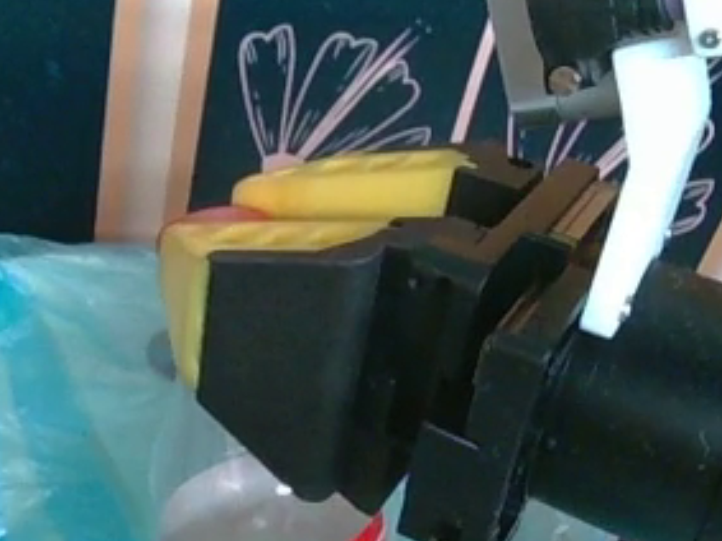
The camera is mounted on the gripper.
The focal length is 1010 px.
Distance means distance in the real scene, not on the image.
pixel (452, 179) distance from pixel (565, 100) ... 0.06 m.
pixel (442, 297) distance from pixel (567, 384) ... 0.03 m.
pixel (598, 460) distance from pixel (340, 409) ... 0.05 m.
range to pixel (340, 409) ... 0.20 m.
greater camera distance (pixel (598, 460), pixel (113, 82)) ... Pixel (113, 82).
